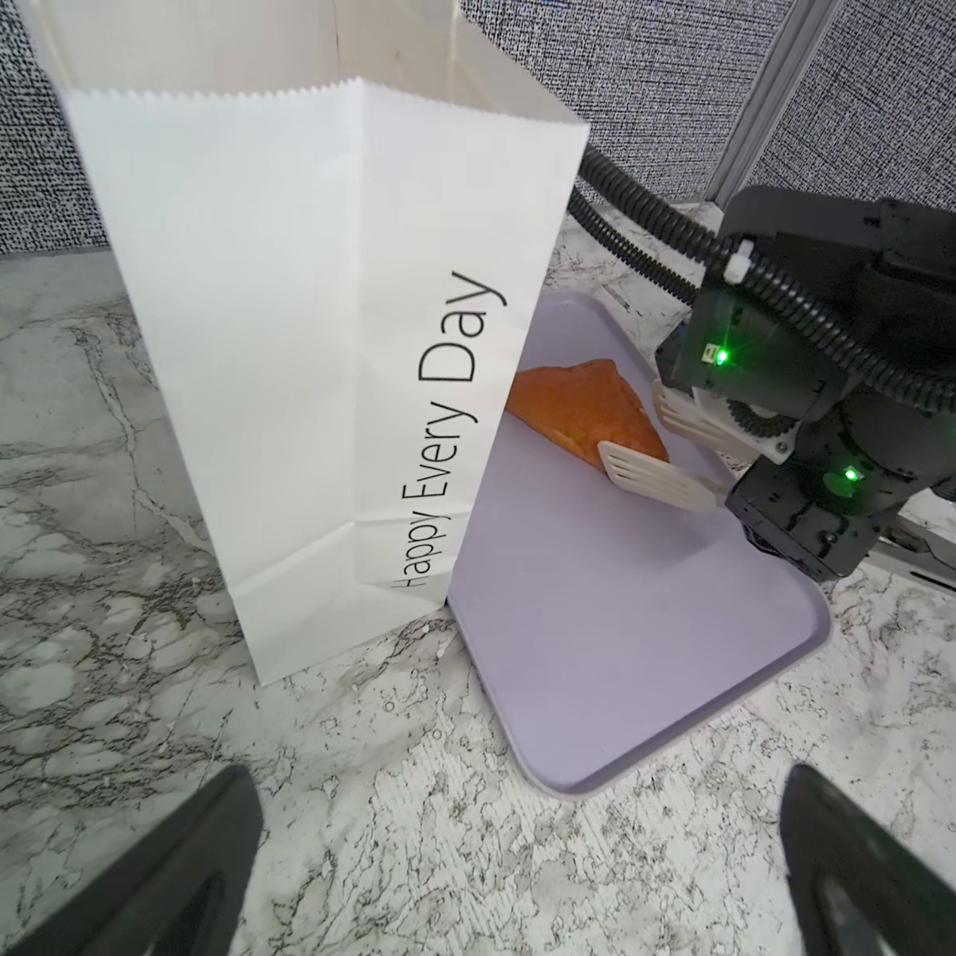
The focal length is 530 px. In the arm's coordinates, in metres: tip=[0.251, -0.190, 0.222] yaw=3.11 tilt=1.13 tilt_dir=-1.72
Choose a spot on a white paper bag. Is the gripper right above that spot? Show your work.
White paper bag: pixel (329, 161)
Spot straight below the gripper: (406, 881)
Error right in the image ≈ -0.050 m
Error up in the image ≈ 0.105 m
Image right, in the arm's axes = (cos(yaw), sin(yaw)) = (cos(3.11), sin(3.11)) = (-1.000, 0.032)
Image up, in the arm's axes = (-sin(yaw), cos(yaw)) = (-0.032, -1.000)
Move = error right * image right + error up * image up = -0.050 * (-1.000, 0.032) + 0.105 * (-0.032, -1.000) = (0.047, -0.107) m
Goal = tip + move = (0.251, -0.190) + (0.047, -0.107) = (0.298, -0.297) m
Length of the move = sqrt(0.047^2 + (-0.107)^2) = 0.117 m
Lined up (within 0.02 m)? 0.117 >= 0.02, so no
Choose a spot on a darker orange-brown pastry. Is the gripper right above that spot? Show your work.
Darker orange-brown pastry: pixel (579, 403)
Spot straight below the gripper: (406, 881)
Error right in the image ≈ 0.097 m
Error up in the image ≈ 0.282 m
Image right, in the arm's axes = (cos(yaw), sin(yaw)) = (cos(3.11), sin(3.11)) = (-1.000, 0.032)
Image up, in the arm's axes = (-sin(yaw), cos(yaw)) = (-0.032, -1.000)
Move = error right * image right + error up * image up = 0.097 * (-1.000, 0.032) + 0.282 * (-0.032, -1.000) = (-0.106, -0.279) m
Goal = tip + move = (0.251, -0.190) + (-0.106, -0.279) = (0.145, -0.469) m
Length of the move = sqrt((-0.106)^2 + (-0.279)^2) = 0.298 m
Lined up (within 0.02 m)? 0.298 >= 0.02, so no
